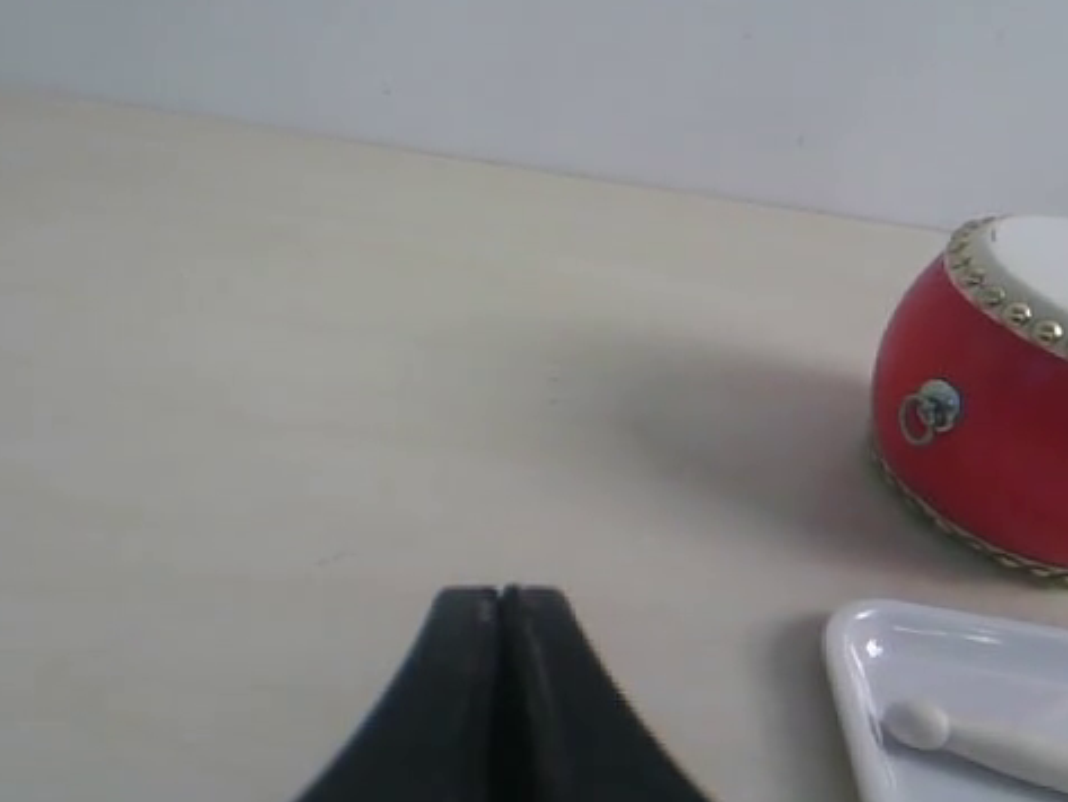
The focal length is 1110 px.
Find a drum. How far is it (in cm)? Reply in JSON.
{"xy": [1048, 398], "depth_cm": 40.3}
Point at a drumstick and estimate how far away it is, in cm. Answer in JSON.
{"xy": [922, 726], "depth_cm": 36.3}
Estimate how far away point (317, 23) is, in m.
0.666
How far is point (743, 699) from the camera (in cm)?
36.2
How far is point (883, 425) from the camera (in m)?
0.466
